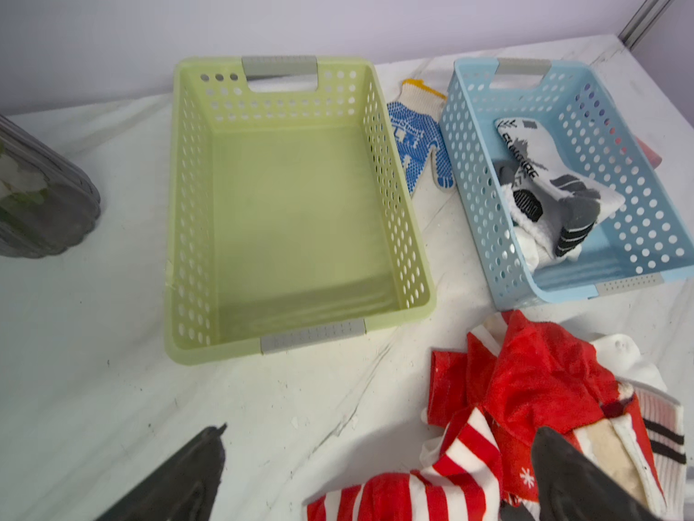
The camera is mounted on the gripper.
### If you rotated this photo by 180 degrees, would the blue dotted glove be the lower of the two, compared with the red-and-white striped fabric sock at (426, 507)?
yes

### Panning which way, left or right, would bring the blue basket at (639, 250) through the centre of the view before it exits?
right

